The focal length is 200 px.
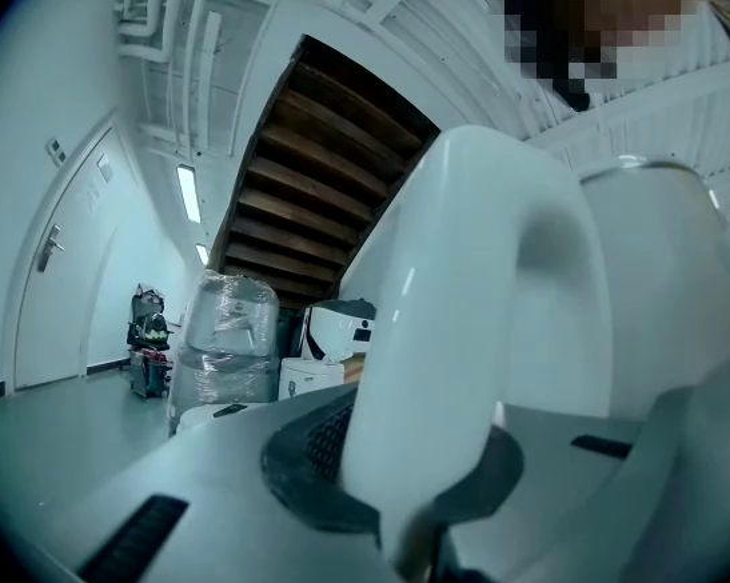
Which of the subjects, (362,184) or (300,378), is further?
(362,184)

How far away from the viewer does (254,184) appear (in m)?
1.450

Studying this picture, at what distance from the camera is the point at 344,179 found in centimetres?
160.0

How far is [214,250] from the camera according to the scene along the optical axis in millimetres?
1805

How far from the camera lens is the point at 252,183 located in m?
1.439

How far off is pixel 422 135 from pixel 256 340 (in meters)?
1.996

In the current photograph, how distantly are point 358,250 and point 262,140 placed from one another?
51.19 inches

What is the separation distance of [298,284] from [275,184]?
45.61 inches

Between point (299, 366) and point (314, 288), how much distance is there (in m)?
1.588

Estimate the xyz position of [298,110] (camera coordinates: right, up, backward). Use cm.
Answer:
(-50.2, 126.2, -108.4)

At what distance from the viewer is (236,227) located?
63.17 inches

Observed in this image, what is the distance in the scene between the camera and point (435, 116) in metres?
1.125

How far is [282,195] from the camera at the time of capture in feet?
5.191

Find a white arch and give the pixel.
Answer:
(467, 324)

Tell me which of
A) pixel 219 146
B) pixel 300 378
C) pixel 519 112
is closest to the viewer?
pixel 300 378

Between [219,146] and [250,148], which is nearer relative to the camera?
[250,148]

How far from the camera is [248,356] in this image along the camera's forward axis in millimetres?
1036

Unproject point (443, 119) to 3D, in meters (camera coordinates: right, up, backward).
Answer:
(0.564, 1.289, -1.132)
